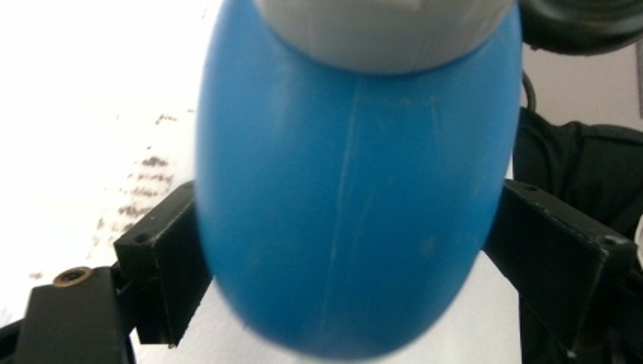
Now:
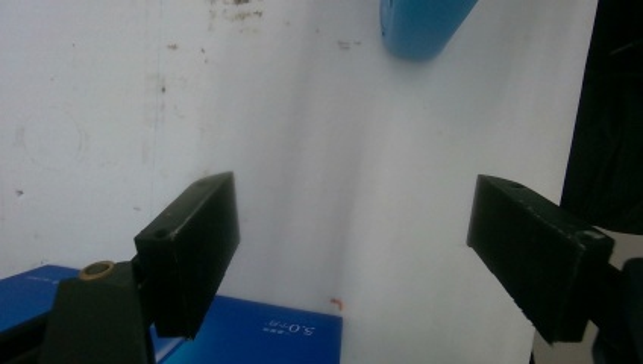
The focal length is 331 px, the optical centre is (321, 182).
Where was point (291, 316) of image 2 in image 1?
out of view
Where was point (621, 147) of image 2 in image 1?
out of view
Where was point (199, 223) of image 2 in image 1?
on the gripper
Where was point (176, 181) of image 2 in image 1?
out of view
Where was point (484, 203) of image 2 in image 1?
on the gripper
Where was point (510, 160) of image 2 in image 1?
out of view
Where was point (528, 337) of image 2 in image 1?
out of view
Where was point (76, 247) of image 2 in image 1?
out of view
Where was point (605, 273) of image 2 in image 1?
on the gripper
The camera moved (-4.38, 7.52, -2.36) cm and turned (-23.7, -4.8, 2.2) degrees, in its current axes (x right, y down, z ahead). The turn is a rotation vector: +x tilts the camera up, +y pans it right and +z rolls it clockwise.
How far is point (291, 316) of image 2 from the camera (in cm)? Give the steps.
Match in image 1: out of view, so can't triangulate
Estimated depth ≈ 23.7 cm
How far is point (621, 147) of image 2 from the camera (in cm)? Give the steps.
Match in image 1: out of view, so can't triangulate
Estimated depth ≈ 31.1 cm
